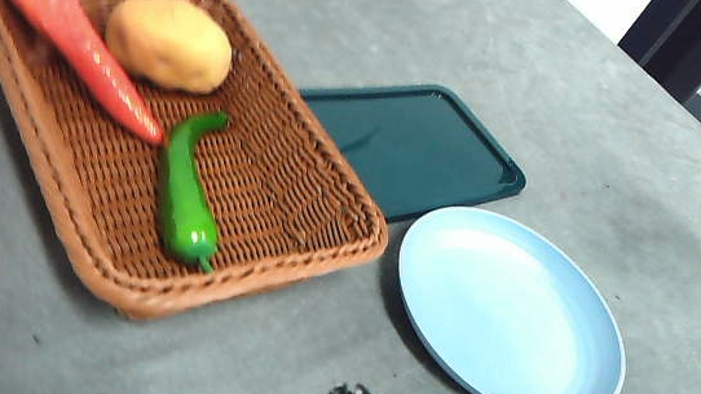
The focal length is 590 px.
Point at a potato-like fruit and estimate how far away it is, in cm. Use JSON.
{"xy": [168, 43], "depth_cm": 42.3}
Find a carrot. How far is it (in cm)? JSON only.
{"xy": [80, 48], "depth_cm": 39.1}
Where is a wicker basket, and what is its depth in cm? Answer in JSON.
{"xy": [314, 253], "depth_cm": 35.1}
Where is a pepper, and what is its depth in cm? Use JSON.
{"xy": [188, 191], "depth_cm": 37.2}
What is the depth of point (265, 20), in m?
0.610
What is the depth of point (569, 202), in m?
0.626
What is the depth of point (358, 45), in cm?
65.2
